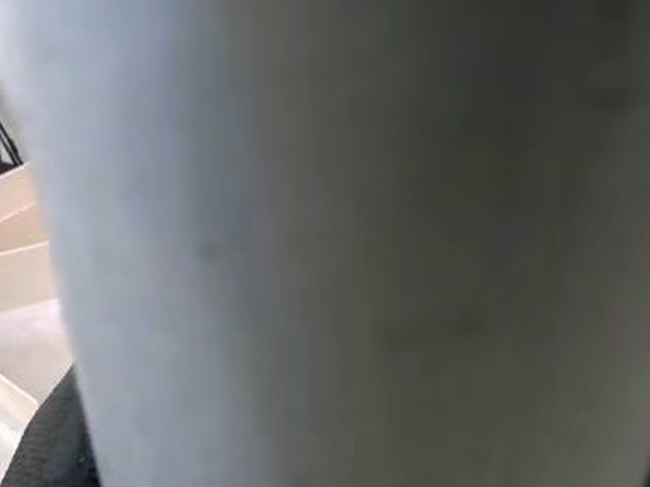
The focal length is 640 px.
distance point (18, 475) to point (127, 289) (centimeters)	2.4
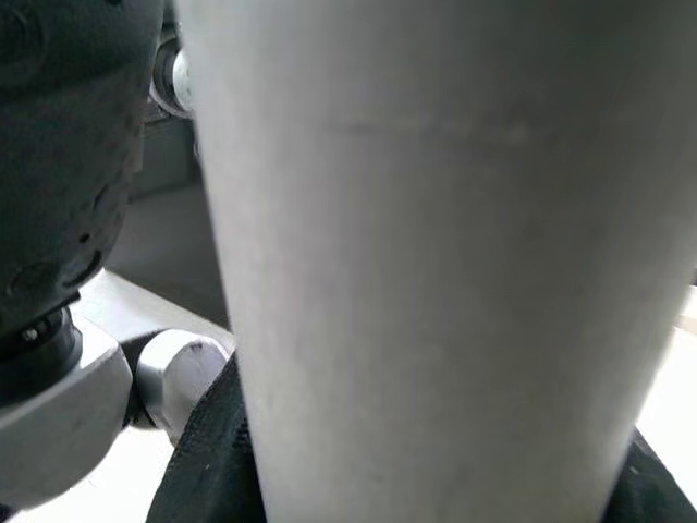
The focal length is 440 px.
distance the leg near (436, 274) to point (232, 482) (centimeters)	4.1
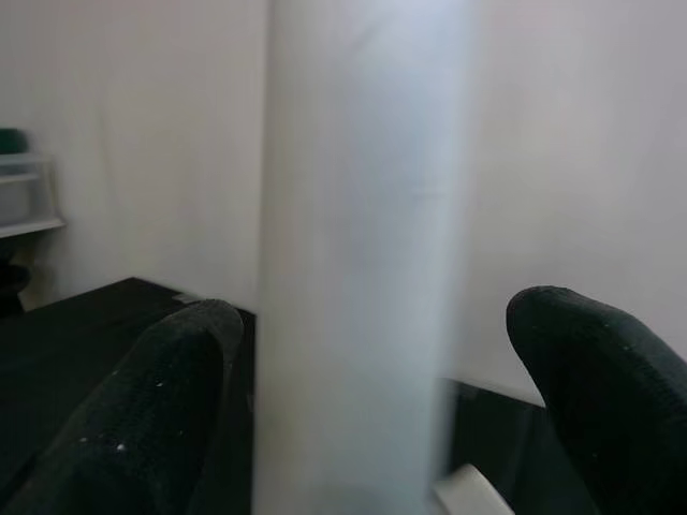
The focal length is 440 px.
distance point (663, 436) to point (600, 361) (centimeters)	1.3
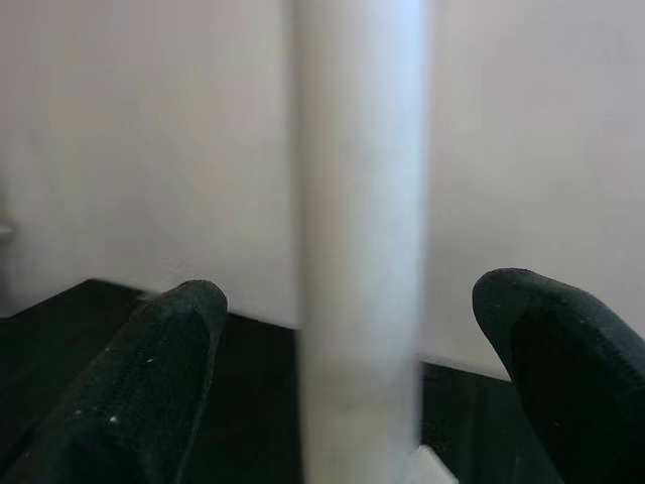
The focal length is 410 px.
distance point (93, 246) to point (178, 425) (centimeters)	88.7
